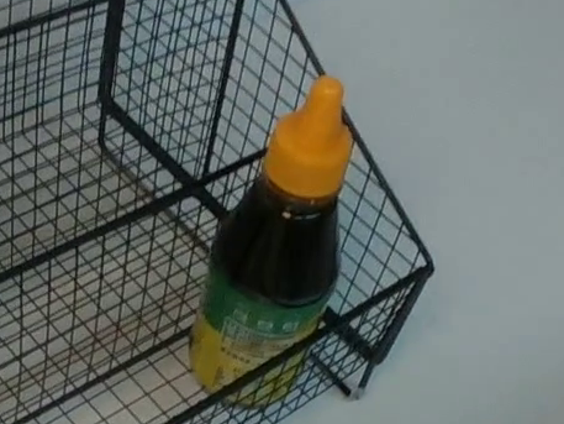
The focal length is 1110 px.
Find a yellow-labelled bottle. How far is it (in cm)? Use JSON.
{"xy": [275, 247], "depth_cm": 45.4}
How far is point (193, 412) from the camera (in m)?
0.473
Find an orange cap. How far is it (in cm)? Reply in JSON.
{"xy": [307, 146], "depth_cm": 42.5}
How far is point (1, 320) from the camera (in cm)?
57.6
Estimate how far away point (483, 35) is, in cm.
79.2
